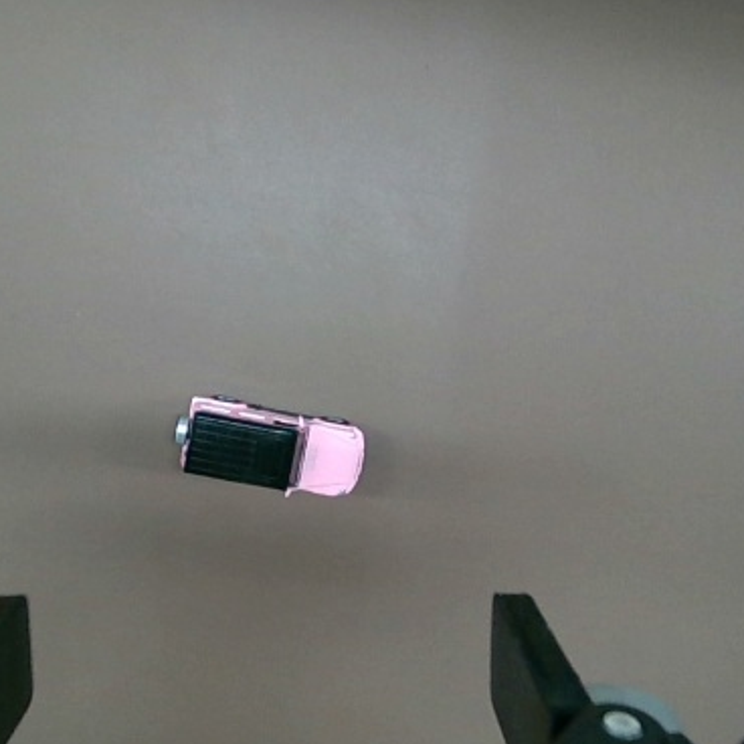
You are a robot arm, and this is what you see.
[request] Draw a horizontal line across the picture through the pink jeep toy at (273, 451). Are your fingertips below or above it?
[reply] below
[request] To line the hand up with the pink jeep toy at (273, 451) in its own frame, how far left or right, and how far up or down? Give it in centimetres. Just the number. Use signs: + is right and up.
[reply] -1.6, -6.1
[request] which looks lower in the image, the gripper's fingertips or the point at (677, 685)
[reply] the point at (677, 685)
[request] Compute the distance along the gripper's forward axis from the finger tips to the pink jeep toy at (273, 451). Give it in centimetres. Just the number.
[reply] 35.7
